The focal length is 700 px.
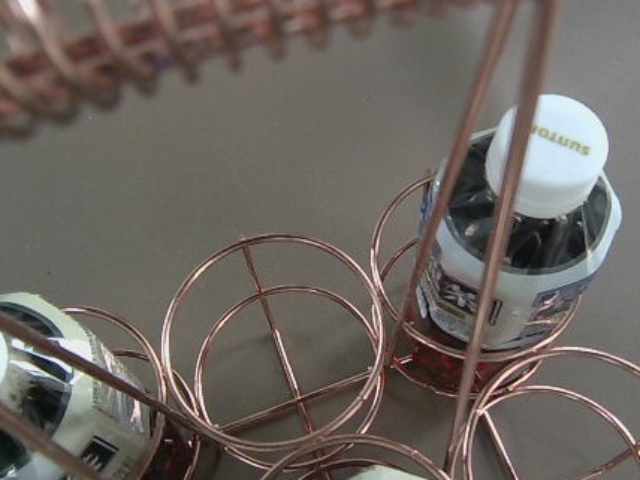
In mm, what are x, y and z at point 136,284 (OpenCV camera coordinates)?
(-106, 26, 410)

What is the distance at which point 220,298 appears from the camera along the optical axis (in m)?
0.40

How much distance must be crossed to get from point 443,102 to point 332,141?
0.08 metres

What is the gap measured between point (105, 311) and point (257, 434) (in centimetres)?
11.2

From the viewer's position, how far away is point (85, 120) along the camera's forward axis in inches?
18.32

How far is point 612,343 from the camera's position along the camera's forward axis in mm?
376

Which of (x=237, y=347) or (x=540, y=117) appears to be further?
(x=237, y=347)

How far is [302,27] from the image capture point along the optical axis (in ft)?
0.32

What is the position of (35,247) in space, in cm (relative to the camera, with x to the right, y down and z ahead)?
(-16.9, 0.4, 42.5)

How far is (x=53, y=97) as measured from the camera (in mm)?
94

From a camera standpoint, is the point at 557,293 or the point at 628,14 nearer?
the point at 557,293

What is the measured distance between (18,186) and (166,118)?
10.0 cm

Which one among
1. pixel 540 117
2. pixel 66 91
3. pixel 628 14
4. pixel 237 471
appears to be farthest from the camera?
pixel 628 14

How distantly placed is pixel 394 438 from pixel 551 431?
0.08 m

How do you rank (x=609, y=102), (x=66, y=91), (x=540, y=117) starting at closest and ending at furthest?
(x=66, y=91) → (x=540, y=117) → (x=609, y=102)

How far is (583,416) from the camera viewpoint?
0.36m

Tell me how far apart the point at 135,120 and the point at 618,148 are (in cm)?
31.3

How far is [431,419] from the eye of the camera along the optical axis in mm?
364

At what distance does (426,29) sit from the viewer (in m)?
0.48

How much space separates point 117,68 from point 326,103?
14.73 inches

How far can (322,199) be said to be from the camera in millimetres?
428

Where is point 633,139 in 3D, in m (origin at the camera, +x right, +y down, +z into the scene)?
(0.201, -0.064, 0.434)

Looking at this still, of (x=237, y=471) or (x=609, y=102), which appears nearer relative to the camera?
(x=237, y=471)
